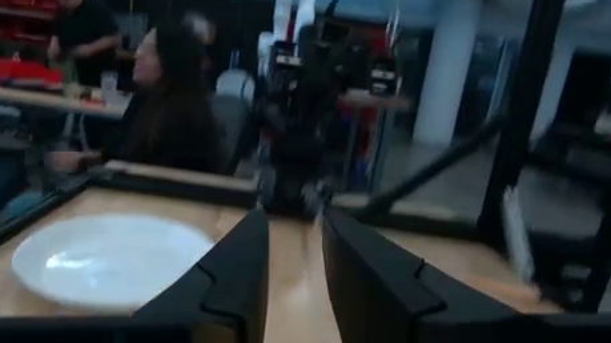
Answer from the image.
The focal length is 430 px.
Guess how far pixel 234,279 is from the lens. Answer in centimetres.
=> 6.9
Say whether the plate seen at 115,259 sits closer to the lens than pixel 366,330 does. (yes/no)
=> No.
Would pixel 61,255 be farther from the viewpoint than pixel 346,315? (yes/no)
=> Yes.
